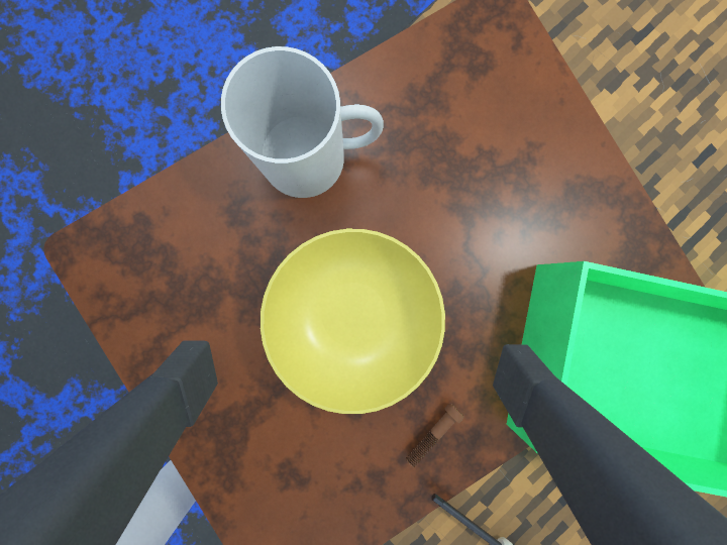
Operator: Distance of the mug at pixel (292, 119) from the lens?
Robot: 30.1 cm.
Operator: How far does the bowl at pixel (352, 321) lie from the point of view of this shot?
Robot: 29.9 cm.
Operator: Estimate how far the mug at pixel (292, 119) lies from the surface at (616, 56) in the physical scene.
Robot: 36.5 cm.
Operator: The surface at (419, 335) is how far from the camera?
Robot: 28.1 cm.
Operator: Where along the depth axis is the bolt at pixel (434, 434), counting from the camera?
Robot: 28.9 cm.
